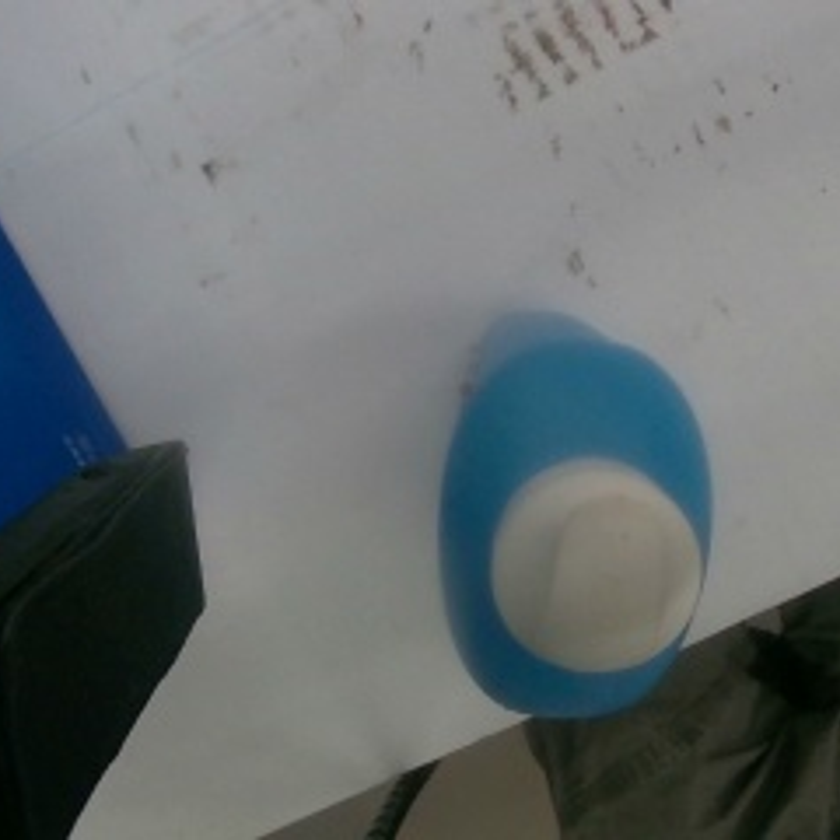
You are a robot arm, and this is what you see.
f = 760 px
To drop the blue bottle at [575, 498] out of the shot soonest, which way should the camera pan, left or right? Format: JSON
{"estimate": "left"}

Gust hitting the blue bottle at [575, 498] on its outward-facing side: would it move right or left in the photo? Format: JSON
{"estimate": "left"}

